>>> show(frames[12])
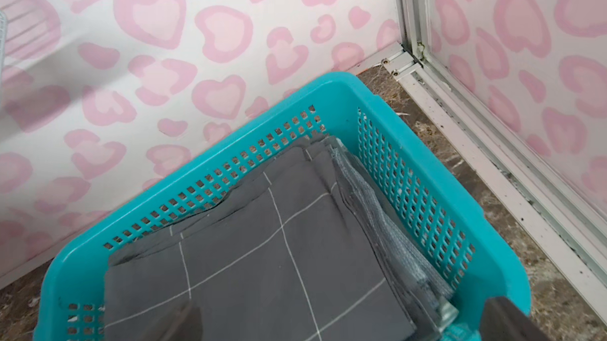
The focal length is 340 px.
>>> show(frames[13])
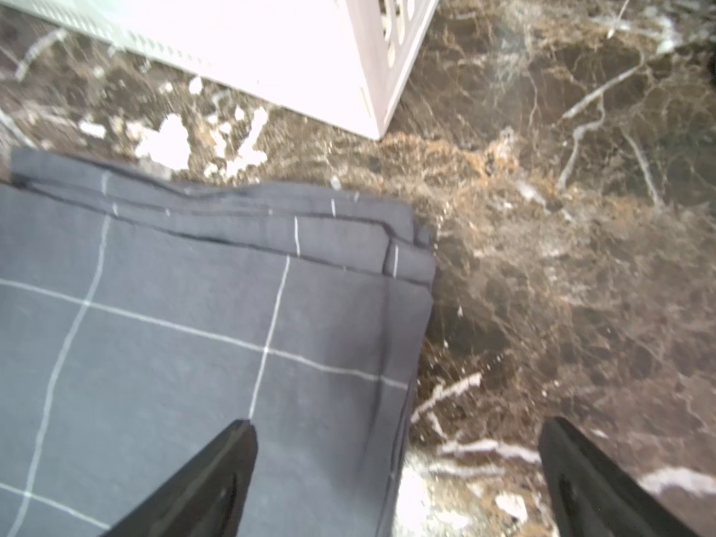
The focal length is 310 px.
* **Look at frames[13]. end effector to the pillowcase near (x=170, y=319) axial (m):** 0.067
